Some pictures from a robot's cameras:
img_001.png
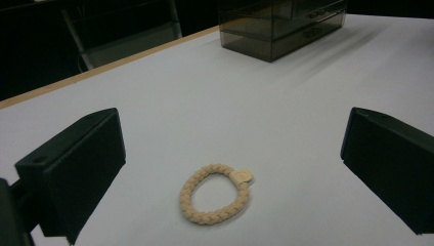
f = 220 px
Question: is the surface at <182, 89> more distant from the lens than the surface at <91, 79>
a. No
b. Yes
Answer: a.

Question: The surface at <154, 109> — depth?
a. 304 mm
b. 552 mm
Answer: a.

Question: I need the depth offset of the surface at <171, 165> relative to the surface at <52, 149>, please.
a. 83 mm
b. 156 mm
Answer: b.

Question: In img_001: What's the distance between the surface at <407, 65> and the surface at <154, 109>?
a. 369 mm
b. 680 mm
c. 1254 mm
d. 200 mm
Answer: a.

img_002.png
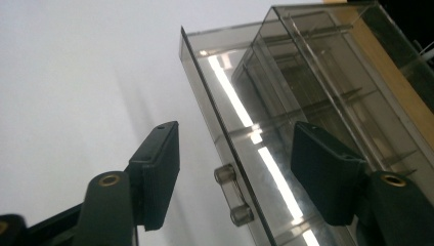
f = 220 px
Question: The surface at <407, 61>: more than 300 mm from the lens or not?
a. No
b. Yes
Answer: a.

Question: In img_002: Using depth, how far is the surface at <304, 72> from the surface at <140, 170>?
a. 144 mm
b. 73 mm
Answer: a.

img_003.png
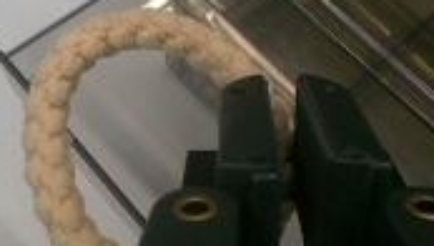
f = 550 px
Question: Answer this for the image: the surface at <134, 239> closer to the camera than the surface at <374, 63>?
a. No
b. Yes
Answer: a.

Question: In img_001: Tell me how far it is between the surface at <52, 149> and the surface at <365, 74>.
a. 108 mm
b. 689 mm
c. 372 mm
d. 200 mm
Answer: c.

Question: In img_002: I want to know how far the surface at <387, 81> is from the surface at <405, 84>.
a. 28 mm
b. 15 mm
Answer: b.

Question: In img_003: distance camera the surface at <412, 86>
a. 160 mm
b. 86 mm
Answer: a.

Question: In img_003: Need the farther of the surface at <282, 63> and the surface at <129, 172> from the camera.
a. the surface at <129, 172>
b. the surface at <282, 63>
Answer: a.

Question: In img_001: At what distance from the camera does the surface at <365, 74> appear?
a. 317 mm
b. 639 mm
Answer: a.

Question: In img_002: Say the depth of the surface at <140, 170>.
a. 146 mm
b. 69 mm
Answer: b.

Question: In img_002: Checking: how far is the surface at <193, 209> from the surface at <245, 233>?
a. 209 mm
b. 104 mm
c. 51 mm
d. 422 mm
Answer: c.

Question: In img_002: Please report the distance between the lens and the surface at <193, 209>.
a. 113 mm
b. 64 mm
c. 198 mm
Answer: c.

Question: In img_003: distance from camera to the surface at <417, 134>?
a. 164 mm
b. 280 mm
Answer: a.

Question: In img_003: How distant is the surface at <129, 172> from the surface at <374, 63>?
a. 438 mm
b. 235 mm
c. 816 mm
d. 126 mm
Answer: d.

